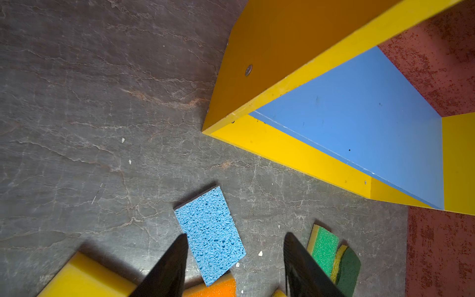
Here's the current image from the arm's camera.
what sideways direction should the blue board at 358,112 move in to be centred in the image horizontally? left
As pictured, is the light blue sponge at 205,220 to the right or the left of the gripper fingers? left
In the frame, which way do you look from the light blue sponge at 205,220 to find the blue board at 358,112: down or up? up
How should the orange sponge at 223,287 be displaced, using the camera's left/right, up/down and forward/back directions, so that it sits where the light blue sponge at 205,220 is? left by 28 millimeters, up by 96 millimeters and forward by 1 millimeter
